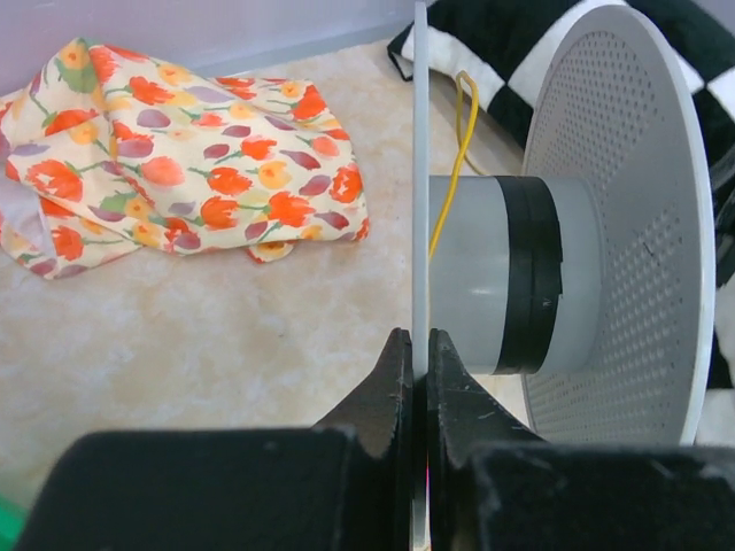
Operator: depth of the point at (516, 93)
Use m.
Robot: 0.568
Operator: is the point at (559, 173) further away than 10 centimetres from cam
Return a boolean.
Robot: true
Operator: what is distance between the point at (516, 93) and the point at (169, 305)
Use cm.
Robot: 44.0
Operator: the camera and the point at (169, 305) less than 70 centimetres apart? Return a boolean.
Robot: true
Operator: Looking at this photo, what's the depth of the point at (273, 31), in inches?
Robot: 24.5
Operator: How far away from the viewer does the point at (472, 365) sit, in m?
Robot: 0.180
